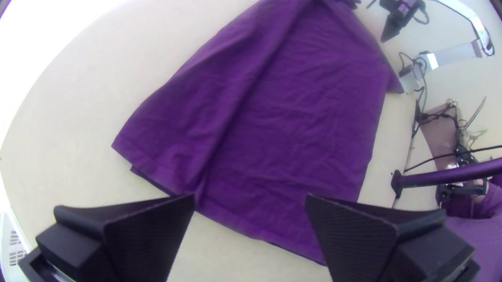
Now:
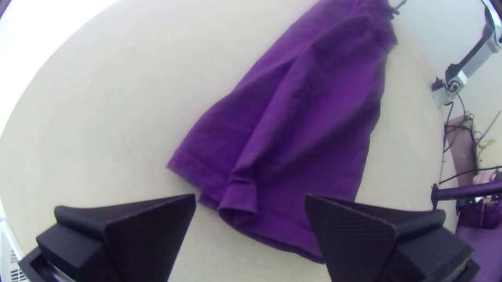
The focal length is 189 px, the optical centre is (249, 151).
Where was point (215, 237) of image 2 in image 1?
[143, 200]
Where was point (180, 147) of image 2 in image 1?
[119, 133]
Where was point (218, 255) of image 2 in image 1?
hidden
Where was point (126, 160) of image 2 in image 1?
[91, 145]
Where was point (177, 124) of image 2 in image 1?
[122, 119]
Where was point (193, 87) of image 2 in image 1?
[135, 92]
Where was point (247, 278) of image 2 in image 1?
hidden
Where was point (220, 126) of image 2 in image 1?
[144, 117]
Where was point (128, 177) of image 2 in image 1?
[92, 156]
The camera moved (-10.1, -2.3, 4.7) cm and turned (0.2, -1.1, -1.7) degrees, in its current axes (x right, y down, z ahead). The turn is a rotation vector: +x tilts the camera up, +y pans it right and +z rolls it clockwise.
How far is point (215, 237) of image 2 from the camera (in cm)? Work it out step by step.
In image 1: (143, 200)
Lens distortion: too large to triangulate
Depth ≈ 16.4 cm
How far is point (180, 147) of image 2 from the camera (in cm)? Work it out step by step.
In image 1: (119, 133)
Lens distortion: too large to triangulate
Depth ≈ 15.2 cm
